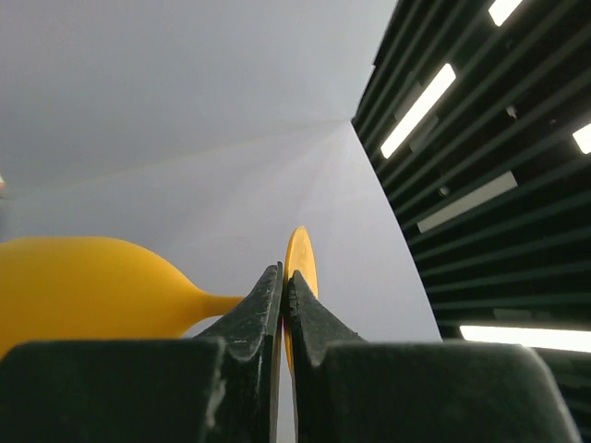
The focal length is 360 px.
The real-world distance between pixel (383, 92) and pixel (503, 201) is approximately 1.66 meters.
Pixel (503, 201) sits 2.48 meters from the camera.
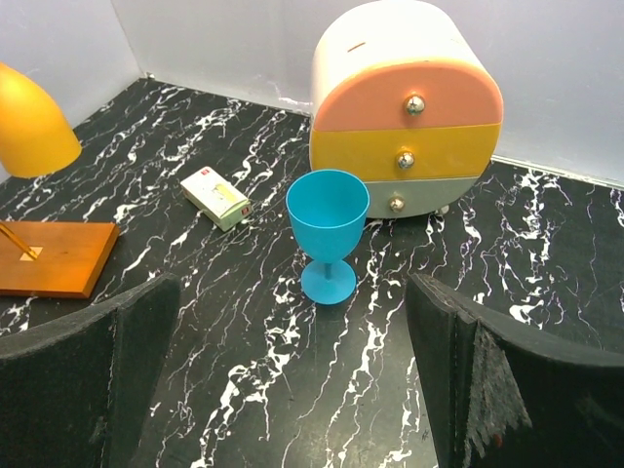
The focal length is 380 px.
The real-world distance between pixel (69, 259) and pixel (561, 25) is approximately 0.75 meters.
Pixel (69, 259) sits 0.54 meters from the camera.
